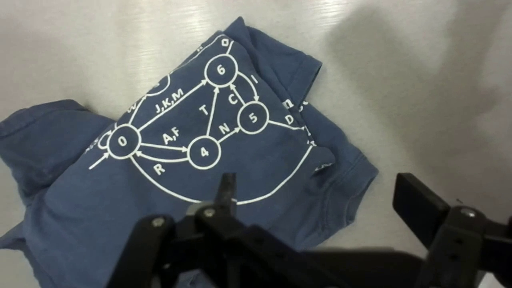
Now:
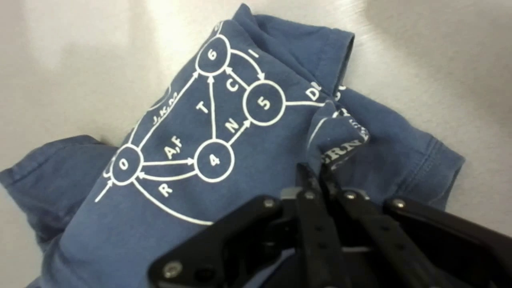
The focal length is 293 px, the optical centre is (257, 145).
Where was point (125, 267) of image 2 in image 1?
[113, 221]
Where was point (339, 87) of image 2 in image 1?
[303, 102]
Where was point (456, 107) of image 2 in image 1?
[381, 132]
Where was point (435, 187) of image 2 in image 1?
[355, 188]
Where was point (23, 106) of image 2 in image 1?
[2, 55]
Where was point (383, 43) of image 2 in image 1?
[341, 73]
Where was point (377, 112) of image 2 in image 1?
[327, 127]
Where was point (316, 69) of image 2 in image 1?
[288, 85]
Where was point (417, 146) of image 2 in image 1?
[349, 158]
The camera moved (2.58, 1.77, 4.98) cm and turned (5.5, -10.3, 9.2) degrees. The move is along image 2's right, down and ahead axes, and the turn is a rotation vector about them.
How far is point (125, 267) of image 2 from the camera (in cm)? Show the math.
Same point in image 1: (113, 221)
Lens distortion: small
Without the rotation = (113, 221) rotated by (-5.5, 10.3, -9.2) degrees = (185, 263)
Shift in x = 185 - 125 = 60 px
Pixels from centre = 185 - 257 = -72 px
Depth = (focal length * move right - pixels from centre * move ahead) / shift = (293 * 2.58 - (-72) * 4.98) / 60 = (755.94 - (-358.56)) / 60 = 1114.5 / 60 = 18.6 cm
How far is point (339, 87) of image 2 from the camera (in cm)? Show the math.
Same point in image 1: (303, 102)
Lens distortion: small
Without the rotation = (303, 102) rotated by (-5.5, 10.3, -9.2) degrees = (353, 118)
Shift in y = 118 - 87 = 31 px
Pixels from centre = 118 - 145 = -27 px
Depth = (focal length * move down - pixels from centre * move ahead) / shift = (293 * 1.77 - (-27) * 4.98) / 31 = (518.61 - (-134.46)) / 31 = 653.07 / 31 = 21.1 cm
